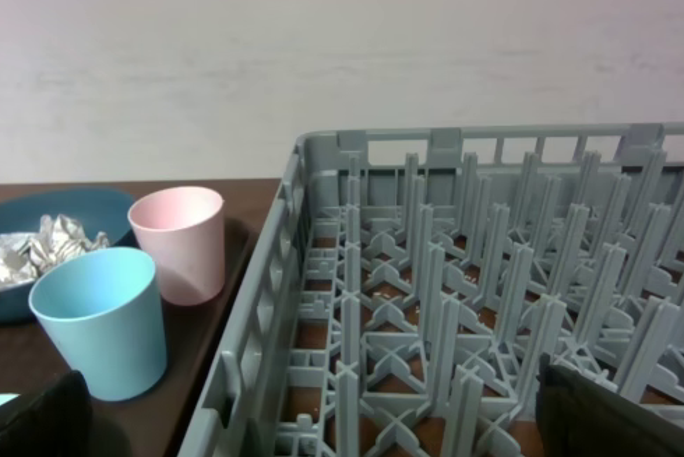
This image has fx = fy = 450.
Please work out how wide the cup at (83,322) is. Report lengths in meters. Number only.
0.067
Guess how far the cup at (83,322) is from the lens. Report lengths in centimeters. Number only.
25.3
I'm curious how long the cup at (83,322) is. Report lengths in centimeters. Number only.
9.9
